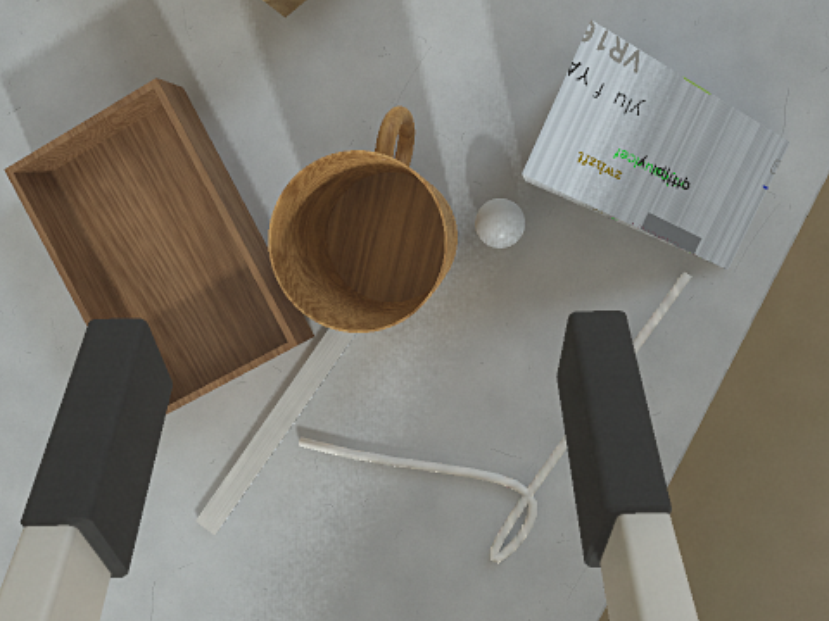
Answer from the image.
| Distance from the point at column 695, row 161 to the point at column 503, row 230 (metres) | 0.114 metres |
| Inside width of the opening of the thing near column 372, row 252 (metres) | 0.091 metres |
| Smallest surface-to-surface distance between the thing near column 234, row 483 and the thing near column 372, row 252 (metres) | 0.017 metres |
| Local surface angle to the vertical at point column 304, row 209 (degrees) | 3° |
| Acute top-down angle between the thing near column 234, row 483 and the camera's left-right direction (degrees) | 55° |
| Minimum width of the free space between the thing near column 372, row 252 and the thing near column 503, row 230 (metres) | 0.012 metres |
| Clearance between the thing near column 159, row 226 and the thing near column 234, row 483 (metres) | 0.005 metres |
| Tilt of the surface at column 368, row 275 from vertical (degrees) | 90° |
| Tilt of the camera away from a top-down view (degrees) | 11° |
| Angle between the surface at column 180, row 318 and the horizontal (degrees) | 0° |
